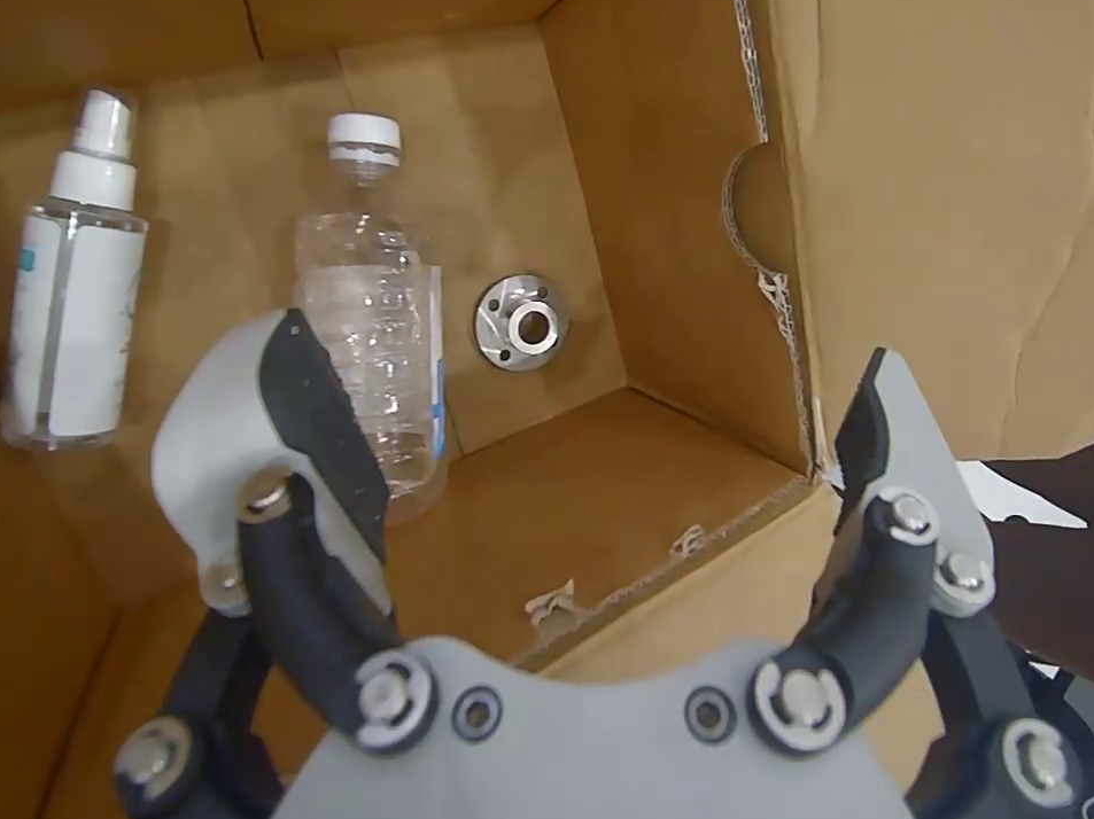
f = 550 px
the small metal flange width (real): 51 mm
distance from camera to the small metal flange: 318 mm
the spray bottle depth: 195 mm
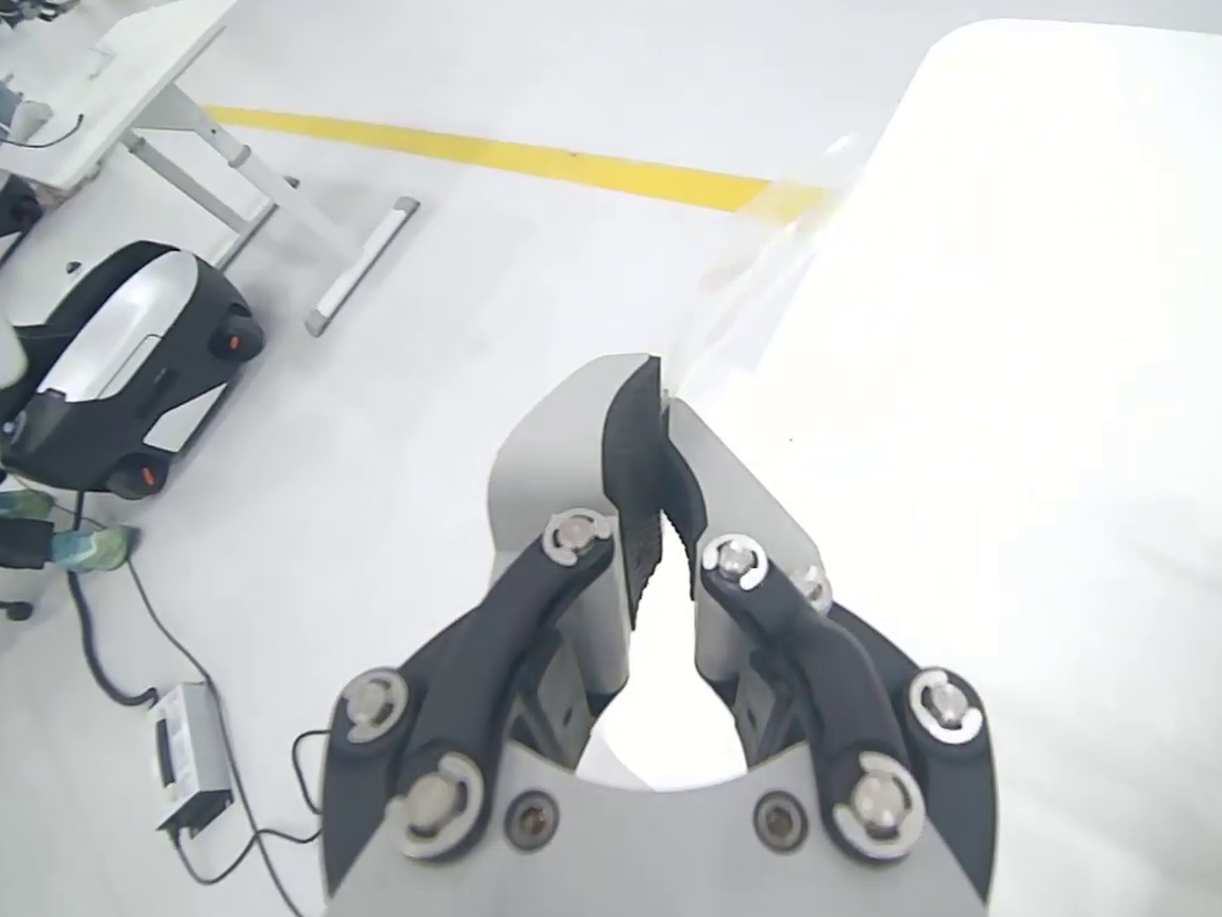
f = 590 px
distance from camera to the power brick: 1042 mm
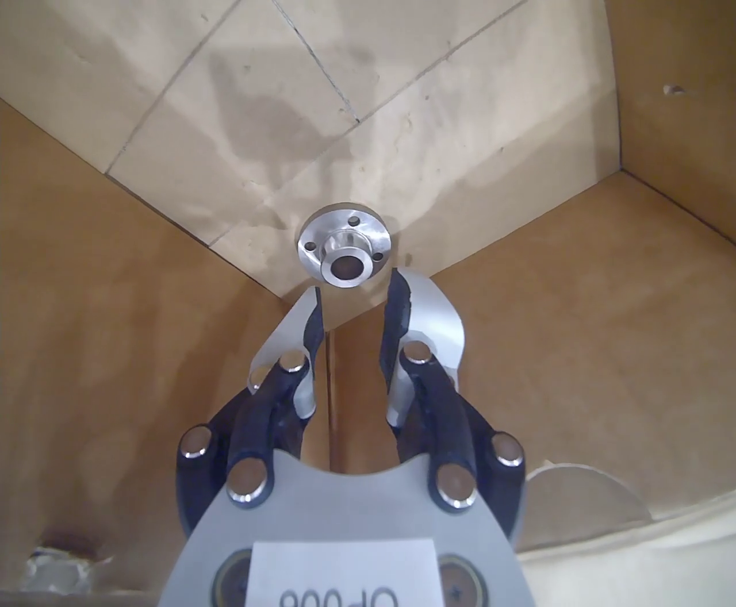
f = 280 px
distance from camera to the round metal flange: 154 mm
